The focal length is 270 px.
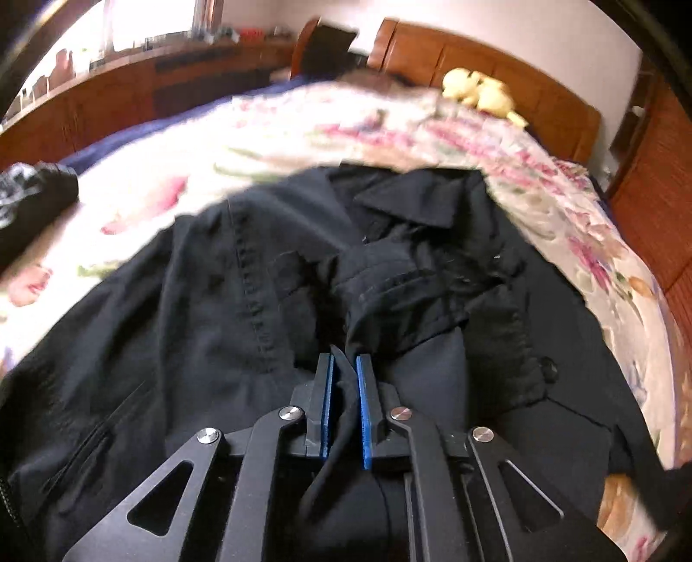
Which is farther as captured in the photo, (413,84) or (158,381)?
(413,84)

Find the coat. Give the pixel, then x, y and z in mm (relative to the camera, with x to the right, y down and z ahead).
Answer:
(216, 311), at (-88, 11, 168)

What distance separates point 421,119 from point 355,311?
821 millimetres

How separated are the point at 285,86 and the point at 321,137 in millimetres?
571

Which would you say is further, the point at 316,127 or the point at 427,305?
the point at 316,127

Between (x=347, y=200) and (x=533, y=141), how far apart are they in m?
1.179

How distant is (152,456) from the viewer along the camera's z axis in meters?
0.100

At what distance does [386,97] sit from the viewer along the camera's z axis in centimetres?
83.2

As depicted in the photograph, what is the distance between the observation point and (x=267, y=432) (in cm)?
6.9

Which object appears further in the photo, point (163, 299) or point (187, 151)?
point (187, 151)

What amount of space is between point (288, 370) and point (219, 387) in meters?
0.043

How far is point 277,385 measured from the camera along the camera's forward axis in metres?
0.141

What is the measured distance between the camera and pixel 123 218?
21.7 centimetres

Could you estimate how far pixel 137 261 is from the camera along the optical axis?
0.173 metres

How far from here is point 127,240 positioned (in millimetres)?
199

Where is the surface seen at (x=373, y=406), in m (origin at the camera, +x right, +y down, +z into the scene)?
(0.009, 0.037, 0.085)

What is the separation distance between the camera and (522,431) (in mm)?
146

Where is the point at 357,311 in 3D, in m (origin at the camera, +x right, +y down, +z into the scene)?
(0.006, 0.008, 0.136)
